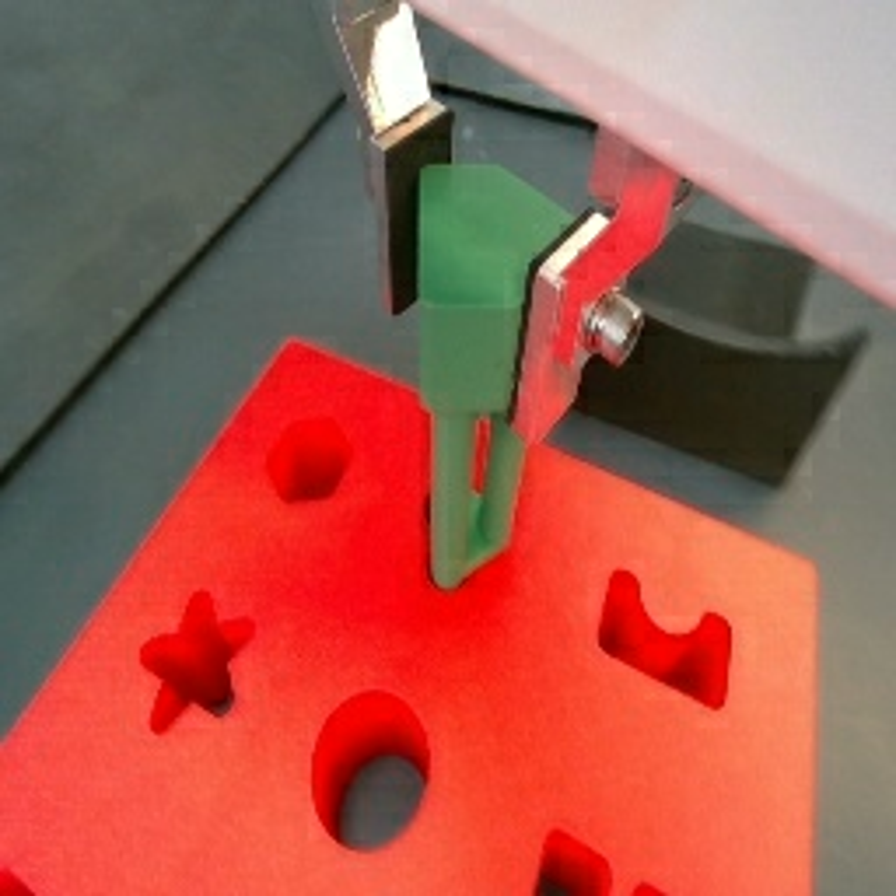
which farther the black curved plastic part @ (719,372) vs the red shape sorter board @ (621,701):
black curved plastic part
